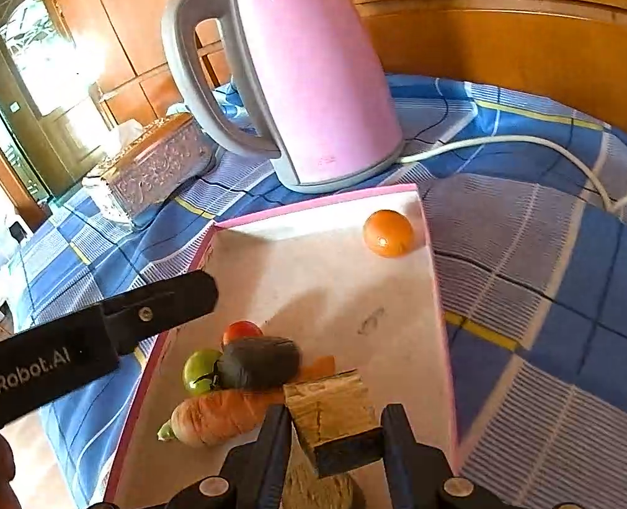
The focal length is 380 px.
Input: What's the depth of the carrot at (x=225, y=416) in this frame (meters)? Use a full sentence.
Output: The depth of the carrot at (x=225, y=416) is 0.186 meters.
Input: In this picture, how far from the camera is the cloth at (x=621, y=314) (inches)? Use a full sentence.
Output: The cloth at (x=621, y=314) lies at roughly 7.1 inches from the camera.
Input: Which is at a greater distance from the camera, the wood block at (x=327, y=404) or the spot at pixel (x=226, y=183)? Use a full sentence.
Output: In terms of distance to the camera, between the wood block at (x=327, y=404) and the spot at pixel (x=226, y=183) the larger belongs to the spot at pixel (x=226, y=183).
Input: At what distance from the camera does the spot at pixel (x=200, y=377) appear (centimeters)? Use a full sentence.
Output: From where the picture was taken, the spot at pixel (x=200, y=377) is about 20.8 centimeters away.
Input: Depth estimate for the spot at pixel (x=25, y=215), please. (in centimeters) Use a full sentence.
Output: The spot at pixel (x=25, y=215) is at a depth of 188.3 centimeters.
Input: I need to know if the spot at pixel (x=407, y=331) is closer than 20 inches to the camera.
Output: Yes.
